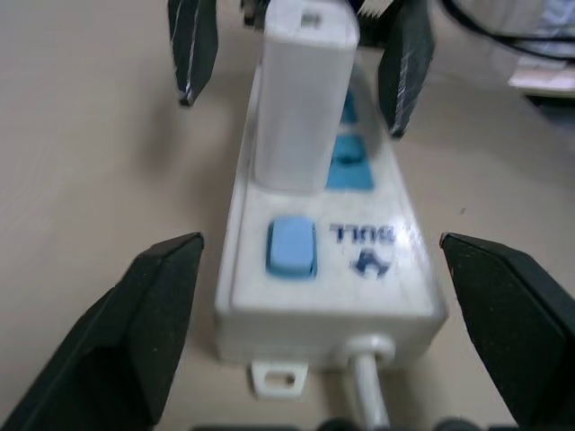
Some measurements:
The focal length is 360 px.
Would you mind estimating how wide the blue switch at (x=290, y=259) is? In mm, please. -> 13 millimetres.
